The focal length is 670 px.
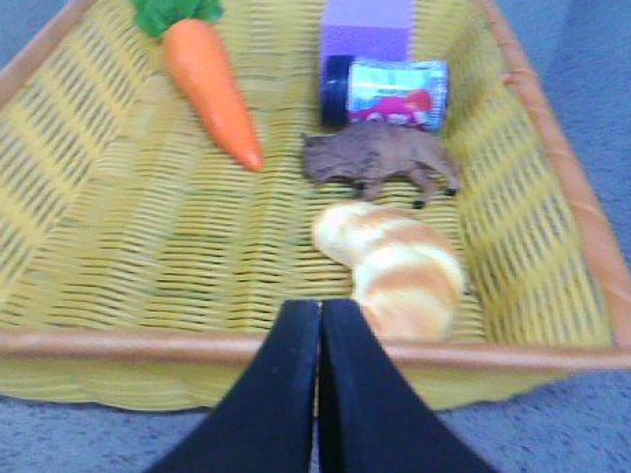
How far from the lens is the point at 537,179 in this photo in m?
0.322

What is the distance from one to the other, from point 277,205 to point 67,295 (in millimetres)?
119

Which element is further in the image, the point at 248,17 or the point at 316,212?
the point at 248,17

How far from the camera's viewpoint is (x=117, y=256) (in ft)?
1.119

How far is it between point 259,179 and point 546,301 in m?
0.182

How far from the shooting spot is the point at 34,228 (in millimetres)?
338

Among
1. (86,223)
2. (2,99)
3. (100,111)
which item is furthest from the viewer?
(100,111)

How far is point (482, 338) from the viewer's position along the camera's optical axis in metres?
0.309

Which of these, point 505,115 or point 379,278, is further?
point 505,115

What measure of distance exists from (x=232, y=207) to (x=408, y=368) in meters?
0.180

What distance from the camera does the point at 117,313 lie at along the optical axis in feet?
1.030

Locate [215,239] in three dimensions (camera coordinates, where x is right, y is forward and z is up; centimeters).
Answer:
(-5.2, 35.5, -0.2)

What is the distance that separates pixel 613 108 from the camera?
49.4cm

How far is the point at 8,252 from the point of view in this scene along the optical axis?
0.319 m

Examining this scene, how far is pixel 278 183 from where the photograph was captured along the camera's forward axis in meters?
0.392

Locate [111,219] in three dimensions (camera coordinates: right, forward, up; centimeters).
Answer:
(-10.9, 36.2, 0.9)

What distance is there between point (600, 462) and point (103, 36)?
371 millimetres

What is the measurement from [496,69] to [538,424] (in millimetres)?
212

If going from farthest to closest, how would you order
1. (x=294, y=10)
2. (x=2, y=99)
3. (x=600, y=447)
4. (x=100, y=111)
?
(x=294, y=10)
(x=100, y=111)
(x=2, y=99)
(x=600, y=447)

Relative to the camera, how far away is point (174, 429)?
279 mm

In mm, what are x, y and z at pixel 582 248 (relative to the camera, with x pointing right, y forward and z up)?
(107, 274, -4)

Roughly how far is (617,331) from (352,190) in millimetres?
189

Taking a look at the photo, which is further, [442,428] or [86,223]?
[86,223]
